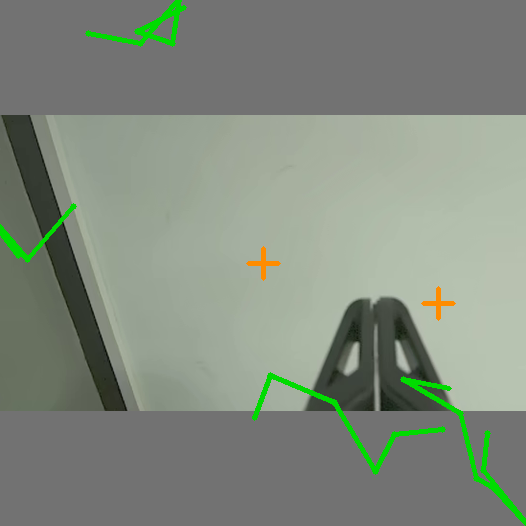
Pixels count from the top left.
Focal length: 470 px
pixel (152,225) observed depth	727 millimeters.
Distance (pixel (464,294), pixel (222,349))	407 millimeters.
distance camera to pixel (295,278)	719 millimeters.
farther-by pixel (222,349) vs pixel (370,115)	226 millimeters.
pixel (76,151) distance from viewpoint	699 millimeters.
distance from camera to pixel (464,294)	669 millimeters.
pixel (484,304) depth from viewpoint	671 millimeters.
